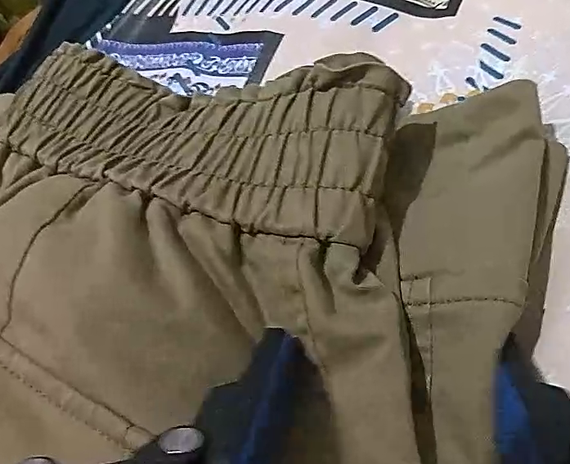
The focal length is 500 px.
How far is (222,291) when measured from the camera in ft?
0.437

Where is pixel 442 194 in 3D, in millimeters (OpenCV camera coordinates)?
(40, -10, 125)

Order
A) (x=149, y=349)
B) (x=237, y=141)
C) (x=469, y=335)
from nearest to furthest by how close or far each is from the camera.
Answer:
1. (x=469, y=335)
2. (x=149, y=349)
3. (x=237, y=141)

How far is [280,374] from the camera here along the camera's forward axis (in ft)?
0.332

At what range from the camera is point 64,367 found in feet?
0.419

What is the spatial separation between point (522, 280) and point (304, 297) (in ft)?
0.168

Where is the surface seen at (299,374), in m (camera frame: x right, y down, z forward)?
(0.003, 0.032, 0.112)

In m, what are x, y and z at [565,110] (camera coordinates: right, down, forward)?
(0.083, -0.037, 0.131)

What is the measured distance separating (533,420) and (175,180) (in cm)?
11.8

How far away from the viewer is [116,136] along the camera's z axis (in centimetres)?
17.7

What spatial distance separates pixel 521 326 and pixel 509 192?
3.3 cm

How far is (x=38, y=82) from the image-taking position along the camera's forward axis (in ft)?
0.684

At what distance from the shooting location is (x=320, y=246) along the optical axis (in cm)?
12.4

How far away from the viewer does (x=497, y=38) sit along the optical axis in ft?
0.563

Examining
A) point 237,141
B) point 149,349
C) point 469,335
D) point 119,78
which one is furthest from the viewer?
point 119,78

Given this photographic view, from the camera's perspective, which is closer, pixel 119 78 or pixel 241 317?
pixel 241 317

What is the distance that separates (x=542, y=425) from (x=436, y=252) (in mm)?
53

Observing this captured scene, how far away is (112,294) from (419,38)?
0.155 meters

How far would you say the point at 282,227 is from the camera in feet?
0.423

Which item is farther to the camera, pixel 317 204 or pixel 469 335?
pixel 317 204

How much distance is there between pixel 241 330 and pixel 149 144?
0.250ft

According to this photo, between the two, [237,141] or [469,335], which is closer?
[469,335]

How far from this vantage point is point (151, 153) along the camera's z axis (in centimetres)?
16.4
